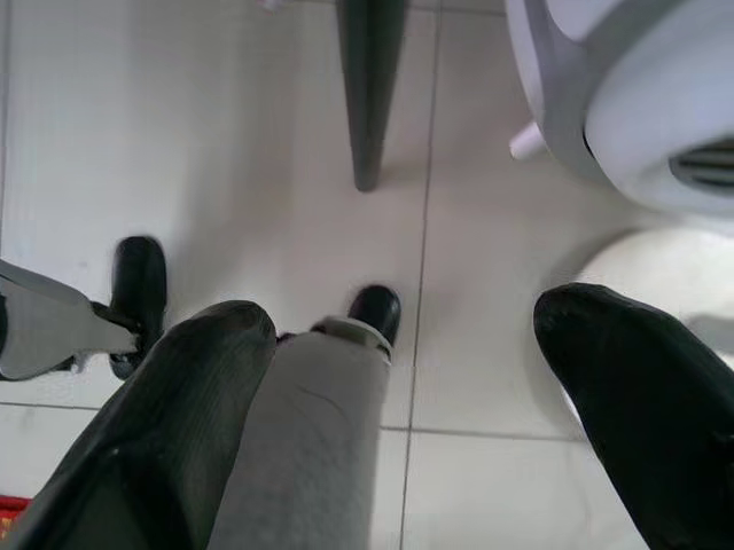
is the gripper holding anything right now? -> no, it looks empty
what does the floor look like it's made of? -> light-coloured tiles, maybe ceramic
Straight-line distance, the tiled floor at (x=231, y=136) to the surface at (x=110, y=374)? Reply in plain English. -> I get 35.5 centimetres.
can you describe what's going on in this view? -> the camera is looking down at a pale floor with thin dark lines between the tiles, with two black gripper fingers reaching in from the bottom corners. there's a dark leg-like post at the top, grey parts with black rounded ends on the left and in the middle, and a smooth white rounded object with a dark slotted vent at the upper right.
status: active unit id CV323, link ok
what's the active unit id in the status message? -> the active unit id is CV323.
